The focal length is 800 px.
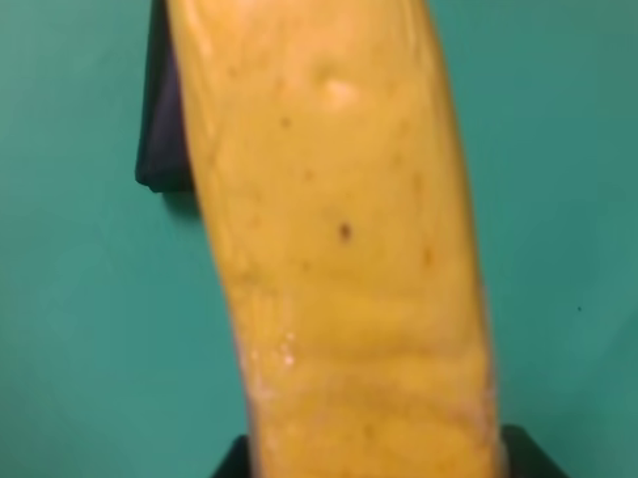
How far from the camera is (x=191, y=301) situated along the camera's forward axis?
1.089 ft

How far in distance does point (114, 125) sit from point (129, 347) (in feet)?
0.30

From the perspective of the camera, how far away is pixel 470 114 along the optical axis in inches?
12.77

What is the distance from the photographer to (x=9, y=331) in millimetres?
338

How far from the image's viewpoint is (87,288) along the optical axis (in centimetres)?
33.6

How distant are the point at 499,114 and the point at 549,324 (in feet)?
0.29

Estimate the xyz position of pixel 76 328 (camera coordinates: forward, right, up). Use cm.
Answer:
(33.6, -10.0, -3.7)

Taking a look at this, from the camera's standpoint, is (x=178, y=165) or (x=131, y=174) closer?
(x=178, y=165)

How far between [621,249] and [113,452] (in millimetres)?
223

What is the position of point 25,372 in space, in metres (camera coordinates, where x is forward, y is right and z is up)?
(0.337, -0.121, -0.056)

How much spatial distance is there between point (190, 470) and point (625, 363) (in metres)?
0.18

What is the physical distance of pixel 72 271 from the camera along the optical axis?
0.34 metres

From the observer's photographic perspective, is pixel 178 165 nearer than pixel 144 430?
Yes

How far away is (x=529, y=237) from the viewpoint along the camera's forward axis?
321 millimetres

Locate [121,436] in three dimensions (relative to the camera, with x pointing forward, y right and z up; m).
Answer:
(0.333, -0.082, -0.082)

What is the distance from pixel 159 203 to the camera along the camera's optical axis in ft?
1.10

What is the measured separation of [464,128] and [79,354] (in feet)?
0.60

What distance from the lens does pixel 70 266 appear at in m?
0.34

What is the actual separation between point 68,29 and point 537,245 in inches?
8.34

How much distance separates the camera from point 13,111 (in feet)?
1.12
